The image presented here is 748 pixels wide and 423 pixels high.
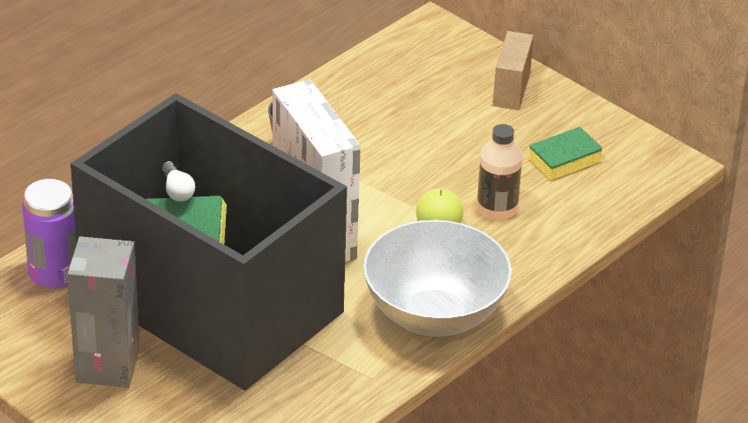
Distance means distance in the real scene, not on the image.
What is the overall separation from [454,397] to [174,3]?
1474mm

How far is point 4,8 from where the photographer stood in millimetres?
5273

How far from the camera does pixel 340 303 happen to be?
10.392 ft

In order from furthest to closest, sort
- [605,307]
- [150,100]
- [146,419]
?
1. [150,100]
2. [605,307]
3. [146,419]

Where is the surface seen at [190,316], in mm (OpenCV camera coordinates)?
(-237, 136, 3061)

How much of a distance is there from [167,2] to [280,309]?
236.5cm

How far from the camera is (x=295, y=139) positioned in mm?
3196

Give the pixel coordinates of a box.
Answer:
(104, 311)

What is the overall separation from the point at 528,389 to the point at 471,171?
28.74 inches

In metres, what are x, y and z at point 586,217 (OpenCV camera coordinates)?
(0.301, 0.008, 3.353)

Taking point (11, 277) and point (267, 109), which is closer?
point (11, 277)

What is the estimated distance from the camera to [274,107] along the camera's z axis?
3240 millimetres

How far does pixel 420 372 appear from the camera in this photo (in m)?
3.103

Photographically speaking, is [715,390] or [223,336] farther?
[715,390]

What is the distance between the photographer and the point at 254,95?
505.5 centimetres

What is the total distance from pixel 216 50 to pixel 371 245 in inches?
81.44

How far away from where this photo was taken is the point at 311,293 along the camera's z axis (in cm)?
309.4

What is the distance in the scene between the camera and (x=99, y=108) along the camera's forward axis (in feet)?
16.420
